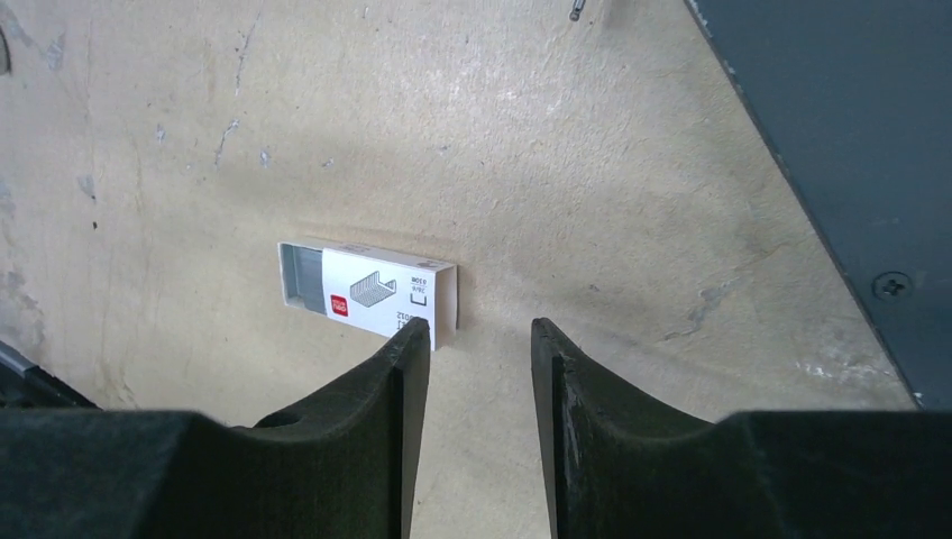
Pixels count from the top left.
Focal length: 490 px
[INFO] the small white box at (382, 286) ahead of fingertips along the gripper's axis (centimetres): 3.0
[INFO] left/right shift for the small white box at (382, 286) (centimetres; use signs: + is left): 3.7
